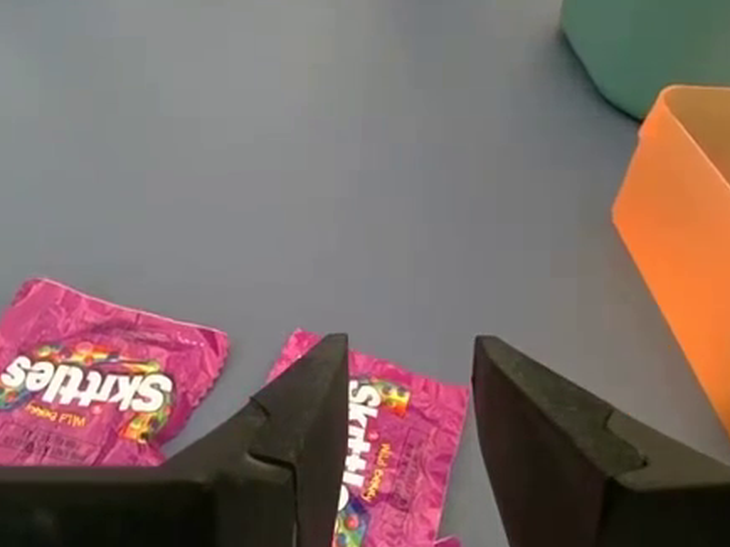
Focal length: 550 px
the orange bin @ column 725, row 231 distance (gripper tips) (cm): 15.9
the magenta packet @ column 95, row 374 distance (gripper tips) (cm): 13.1
